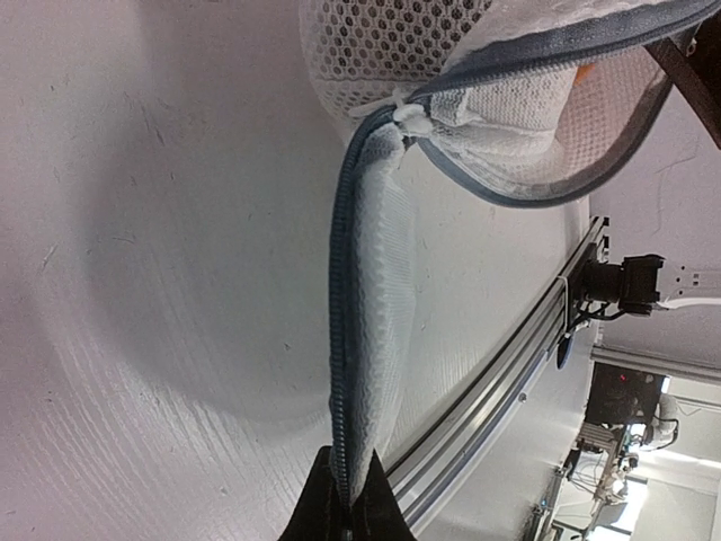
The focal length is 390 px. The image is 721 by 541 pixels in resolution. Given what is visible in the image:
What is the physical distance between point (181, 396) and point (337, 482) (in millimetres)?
100

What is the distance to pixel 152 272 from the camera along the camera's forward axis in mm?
133

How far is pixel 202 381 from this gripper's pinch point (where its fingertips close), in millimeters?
85

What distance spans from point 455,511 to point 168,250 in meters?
0.379

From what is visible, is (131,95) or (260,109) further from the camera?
(260,109)

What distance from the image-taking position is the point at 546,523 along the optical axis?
0.706 metres

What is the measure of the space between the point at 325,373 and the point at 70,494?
141mm

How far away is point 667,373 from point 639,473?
165.86 inches

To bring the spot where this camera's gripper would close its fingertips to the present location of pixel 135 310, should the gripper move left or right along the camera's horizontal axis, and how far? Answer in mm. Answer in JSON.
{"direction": "left", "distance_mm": 80}

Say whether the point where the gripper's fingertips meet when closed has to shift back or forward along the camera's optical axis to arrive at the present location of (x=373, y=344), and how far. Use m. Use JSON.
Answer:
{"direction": "back", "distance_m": 0.018}

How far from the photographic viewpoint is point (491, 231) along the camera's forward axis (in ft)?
1.047

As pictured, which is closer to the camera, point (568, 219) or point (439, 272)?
point (439, 272)

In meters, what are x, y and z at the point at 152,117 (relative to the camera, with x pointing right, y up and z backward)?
(-0.075, 0.055, -0.125)

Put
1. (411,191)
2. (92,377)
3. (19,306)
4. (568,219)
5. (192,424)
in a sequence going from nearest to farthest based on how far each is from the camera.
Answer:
(19,306) < (92,377) < (192,424) < (411,191) < (568,219)

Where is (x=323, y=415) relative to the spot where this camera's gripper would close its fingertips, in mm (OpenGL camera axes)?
(-14, -31, -109)

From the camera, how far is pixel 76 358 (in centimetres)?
11.3

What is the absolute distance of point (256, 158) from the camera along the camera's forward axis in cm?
15.9

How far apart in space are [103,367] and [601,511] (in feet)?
9.902

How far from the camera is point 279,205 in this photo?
170mm

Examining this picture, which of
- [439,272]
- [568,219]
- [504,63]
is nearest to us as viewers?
[504,63]

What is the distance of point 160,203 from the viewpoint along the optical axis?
0.132 meters

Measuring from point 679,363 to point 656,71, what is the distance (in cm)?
83.2

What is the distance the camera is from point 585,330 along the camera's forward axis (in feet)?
2.151

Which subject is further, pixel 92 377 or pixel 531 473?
pixel 531 473

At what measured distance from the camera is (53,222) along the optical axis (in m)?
0.104

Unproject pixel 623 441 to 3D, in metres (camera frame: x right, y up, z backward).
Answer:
(2.075, -1.344, -2.207)

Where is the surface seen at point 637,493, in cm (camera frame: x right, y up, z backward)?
(336.9, -269.0, -309.2)
